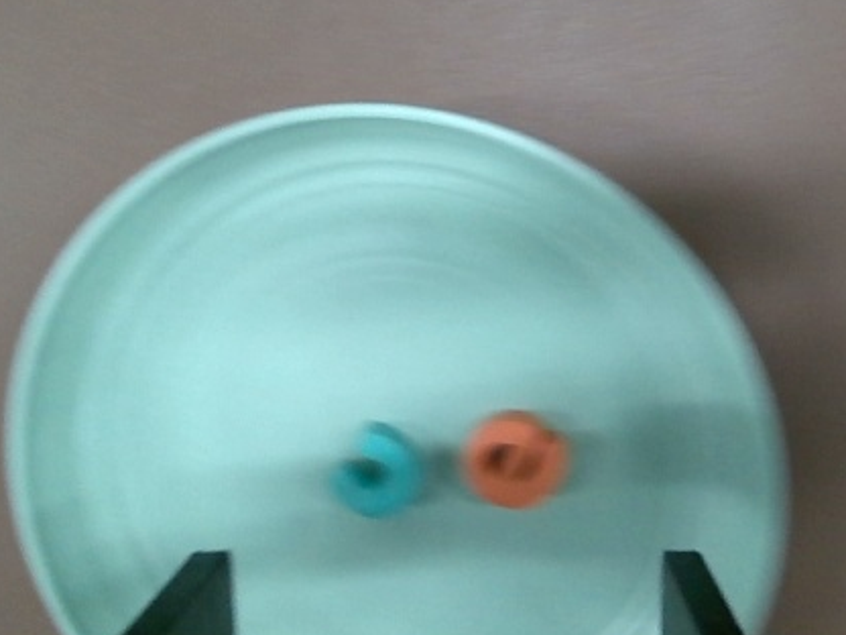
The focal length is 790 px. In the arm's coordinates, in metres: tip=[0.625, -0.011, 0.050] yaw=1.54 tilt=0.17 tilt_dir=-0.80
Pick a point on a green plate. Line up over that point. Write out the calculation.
Green plate: at (149, 247)
Spot straight below the gripper: (477, 482)
Gap right in the picture ≈ -0.084 m
Gap up in the picture ≈ 0.061 m
Picture right, in the arm's axes = (cos(yaw), sin(yaw)) = (cos(1.54), sin(1.54)) = (0.031, 1.000)
Picture up, in the arm's axes = (-sin(yaw), cos(yaw)) = (-1.000, 0.031)
Move = gap right × picture right + gap up × picture up = -0.084 × (0.031, 1.000) + 0.061 × (-1.000, 0.031) = (-0.064, -0.082) m
New position = tip + move = (0.625, -0.011) + (-0.064, -0.082) = (0.561, -0.093) m
Distance to move = √((-0.064)² + (-0.082)²) = 0.104 m
Already lined up (within 0.02 m)? 0.104 ≥ 0.02, so no
